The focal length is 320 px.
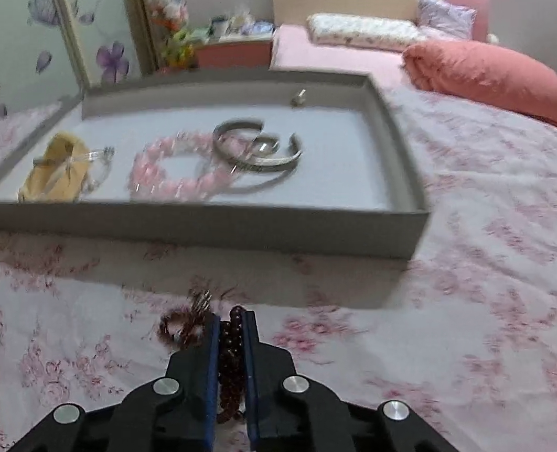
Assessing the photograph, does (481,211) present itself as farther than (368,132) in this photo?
No

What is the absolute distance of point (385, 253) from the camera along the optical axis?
0.170 m

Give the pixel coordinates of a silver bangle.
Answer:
(258, 148)

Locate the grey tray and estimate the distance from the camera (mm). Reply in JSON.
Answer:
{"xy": [209, 226], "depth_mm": 166}

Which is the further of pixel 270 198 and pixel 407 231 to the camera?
pixel 270 198

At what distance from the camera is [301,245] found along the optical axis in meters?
0.171

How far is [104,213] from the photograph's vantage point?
0.545 feet

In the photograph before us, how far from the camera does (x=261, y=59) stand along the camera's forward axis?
1.704 meters

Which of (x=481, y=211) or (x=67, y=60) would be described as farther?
(x=67, y=60)

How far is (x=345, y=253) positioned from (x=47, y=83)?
1497mm

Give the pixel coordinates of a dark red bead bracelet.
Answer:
(231, 362)

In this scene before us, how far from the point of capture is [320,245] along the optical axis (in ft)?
0.558

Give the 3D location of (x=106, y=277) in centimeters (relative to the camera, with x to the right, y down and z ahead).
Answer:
(-9.8, 2.9, 16.5)

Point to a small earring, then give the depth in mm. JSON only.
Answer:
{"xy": [300, 95], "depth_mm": 303}

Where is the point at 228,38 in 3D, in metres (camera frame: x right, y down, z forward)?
(-0.253, -1.099, 1.649)

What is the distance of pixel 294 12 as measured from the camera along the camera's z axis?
5.689ft

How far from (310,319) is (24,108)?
1.389 metres

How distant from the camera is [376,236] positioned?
0.530 feet

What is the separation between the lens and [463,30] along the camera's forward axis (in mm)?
1542

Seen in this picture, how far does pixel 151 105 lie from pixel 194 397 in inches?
12.92

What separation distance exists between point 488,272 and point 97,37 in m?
1.881

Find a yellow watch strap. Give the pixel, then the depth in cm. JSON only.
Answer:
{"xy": [58, 169], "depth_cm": 19.7}

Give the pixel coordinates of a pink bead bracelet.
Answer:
[178,169]
